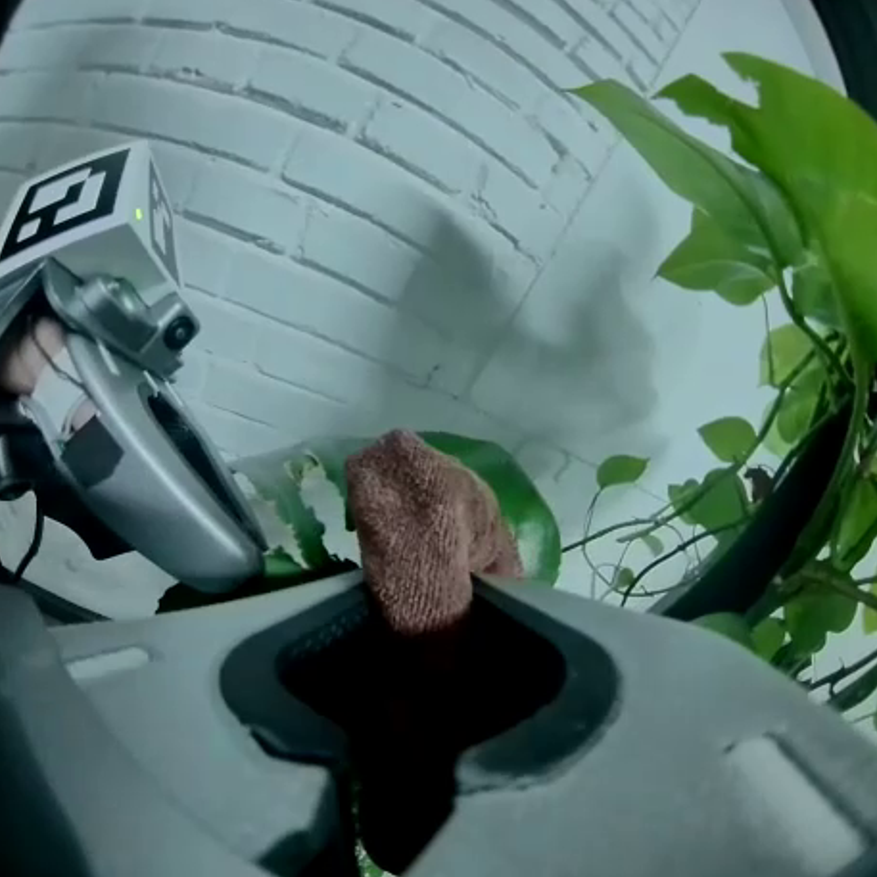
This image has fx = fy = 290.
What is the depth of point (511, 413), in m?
0.396
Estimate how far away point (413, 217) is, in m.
0.249
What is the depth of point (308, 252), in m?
0.245
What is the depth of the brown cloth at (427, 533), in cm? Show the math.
Physical span ≈ 6.4 cm
Opposite edges: (380, 438), (465, 608)
Span in pixels = √((465 - 380)² + (608 - 438)²) = 190 px
Depth = focal length · physical span / span in pixels = 290 · 6.4 / 190 = 9.8 cm
